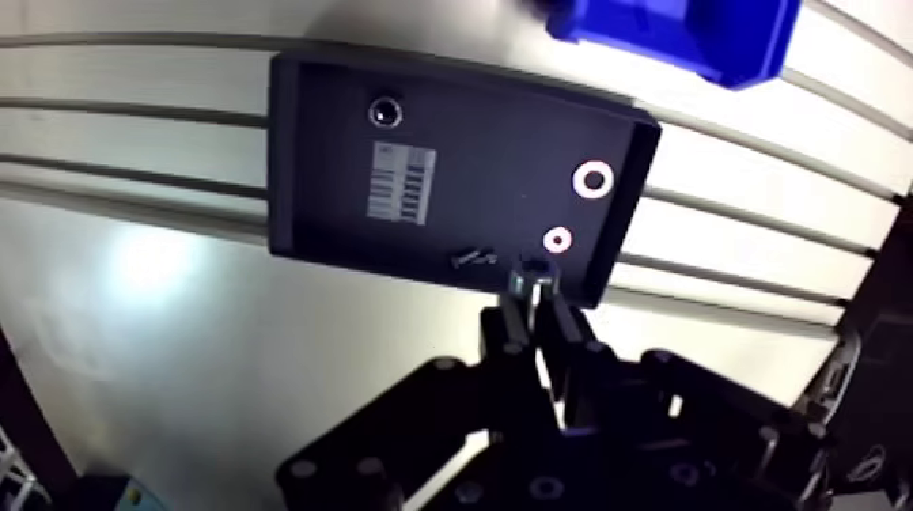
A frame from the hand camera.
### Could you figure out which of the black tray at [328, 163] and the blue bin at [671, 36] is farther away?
the black tray

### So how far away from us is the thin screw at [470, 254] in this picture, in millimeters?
327 millimeters

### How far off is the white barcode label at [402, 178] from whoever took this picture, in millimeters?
306 millimeters

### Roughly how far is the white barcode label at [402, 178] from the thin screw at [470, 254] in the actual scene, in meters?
0.064 meters

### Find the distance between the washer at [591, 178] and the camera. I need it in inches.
11.7 inches

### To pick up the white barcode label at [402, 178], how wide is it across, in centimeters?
3.6 centimeters

